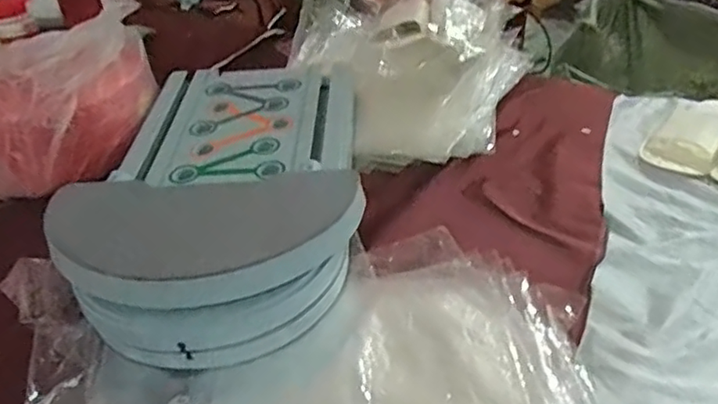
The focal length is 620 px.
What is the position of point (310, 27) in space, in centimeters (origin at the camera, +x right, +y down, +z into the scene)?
(-7.9, -28.7, 101.9)

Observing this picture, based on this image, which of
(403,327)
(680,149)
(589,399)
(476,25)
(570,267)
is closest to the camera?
(589,399)

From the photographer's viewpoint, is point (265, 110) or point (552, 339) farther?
point (265, 110)

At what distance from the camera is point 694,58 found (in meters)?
1.287

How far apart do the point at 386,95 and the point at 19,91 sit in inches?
17.91

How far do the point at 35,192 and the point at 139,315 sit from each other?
34.4cm

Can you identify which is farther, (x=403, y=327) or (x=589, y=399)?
(x=403, y=327)

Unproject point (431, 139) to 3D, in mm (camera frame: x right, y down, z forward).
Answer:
(98, -84, 836)

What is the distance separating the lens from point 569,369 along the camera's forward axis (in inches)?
21.95

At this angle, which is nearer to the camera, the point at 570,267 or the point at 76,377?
the point at 76,377

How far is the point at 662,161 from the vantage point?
829mm

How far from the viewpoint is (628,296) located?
0.661 m

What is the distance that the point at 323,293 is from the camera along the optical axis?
62.5 cm

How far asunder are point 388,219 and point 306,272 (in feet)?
0.603

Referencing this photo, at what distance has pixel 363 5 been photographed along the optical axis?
1003 mm

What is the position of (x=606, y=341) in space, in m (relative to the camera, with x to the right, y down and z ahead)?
(0.247, 0.139, 0.615)

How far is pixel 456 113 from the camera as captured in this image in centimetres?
84.5

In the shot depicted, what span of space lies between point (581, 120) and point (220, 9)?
1222 millimetres

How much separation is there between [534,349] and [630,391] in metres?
0.096

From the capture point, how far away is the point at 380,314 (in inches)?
25.05

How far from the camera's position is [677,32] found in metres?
1.293

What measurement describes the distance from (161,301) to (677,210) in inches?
23.99

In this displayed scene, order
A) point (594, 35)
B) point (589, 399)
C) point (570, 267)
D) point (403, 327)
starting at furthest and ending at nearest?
point (594, 35) > point (570, 267) > point (403, 327) > point (589, 399)
